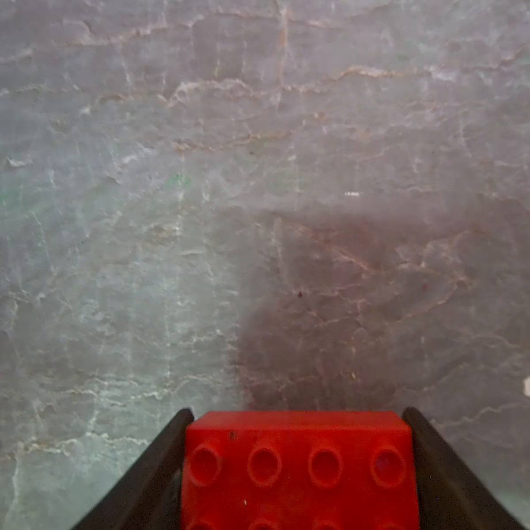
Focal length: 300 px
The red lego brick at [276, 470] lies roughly 2.4cm from the fingertips.
